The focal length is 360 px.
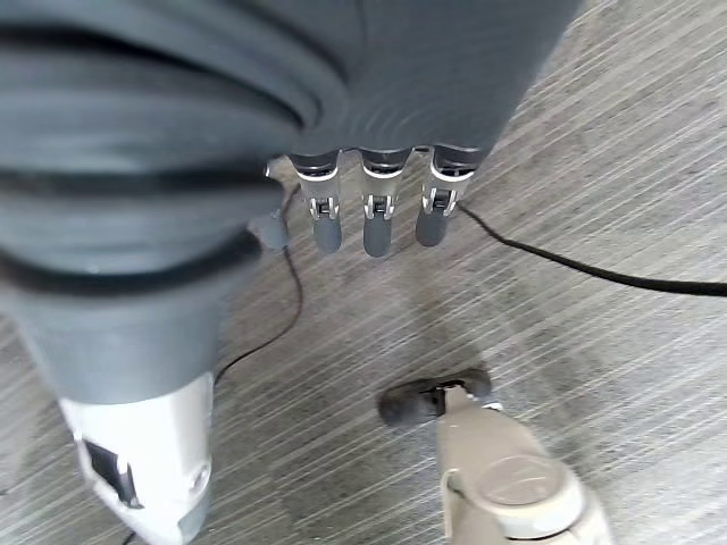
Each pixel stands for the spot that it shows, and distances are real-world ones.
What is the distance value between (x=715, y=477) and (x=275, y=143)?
29.49 inches

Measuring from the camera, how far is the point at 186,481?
70mm

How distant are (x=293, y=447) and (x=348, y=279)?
1.071 feet

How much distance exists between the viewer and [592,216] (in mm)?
539

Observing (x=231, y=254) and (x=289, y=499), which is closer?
(x=231, y=254)

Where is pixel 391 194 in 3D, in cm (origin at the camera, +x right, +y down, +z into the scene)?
(2.3, -5.0, 18.4)

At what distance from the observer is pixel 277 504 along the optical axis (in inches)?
26.40

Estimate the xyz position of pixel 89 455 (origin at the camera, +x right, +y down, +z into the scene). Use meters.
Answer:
(-0.044, 0.028, 0.062)

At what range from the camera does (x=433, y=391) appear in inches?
21.83

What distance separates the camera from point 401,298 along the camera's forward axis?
24.10 inches

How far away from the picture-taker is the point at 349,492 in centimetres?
63.6

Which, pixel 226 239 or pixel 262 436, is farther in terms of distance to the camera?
pixel 262 436

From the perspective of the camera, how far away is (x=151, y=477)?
6.4 cm

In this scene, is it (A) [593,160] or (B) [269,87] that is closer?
(B) [269,87]

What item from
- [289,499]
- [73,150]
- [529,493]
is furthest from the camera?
[289,499]

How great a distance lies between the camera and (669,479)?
51.5 cm

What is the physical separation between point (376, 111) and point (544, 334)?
57.0cm

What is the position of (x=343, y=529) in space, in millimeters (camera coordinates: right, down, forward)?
(-6, 423, 638)

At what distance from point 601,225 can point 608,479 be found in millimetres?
381

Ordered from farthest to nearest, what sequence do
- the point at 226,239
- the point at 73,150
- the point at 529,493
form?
the point at 529,493 → the point at 226,239 → the point at 73,150

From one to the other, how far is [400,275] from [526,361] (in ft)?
0.787

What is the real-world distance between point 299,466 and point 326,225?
0.597 metres

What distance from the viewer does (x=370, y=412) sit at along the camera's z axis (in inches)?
24.65
